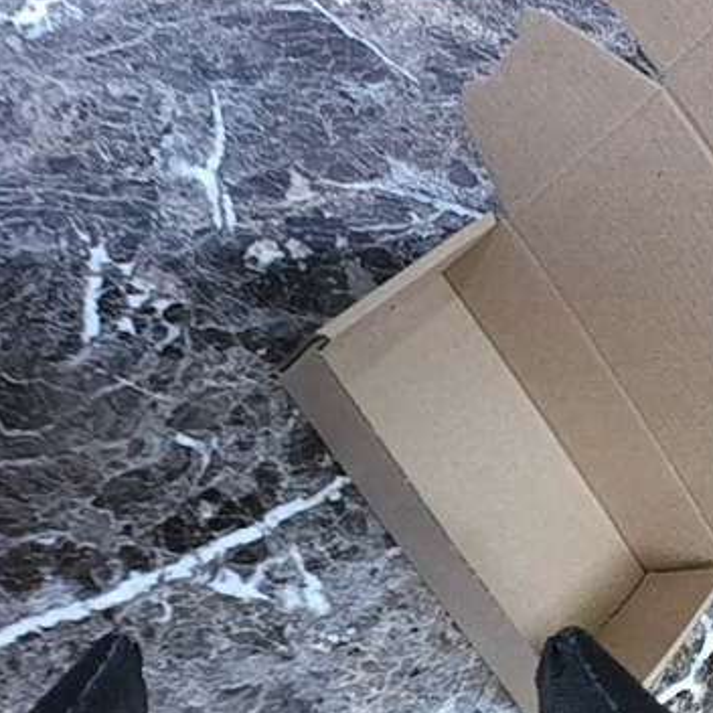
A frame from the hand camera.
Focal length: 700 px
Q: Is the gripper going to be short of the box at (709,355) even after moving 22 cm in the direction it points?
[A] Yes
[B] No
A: [B]
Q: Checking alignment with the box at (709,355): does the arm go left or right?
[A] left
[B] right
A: [B]
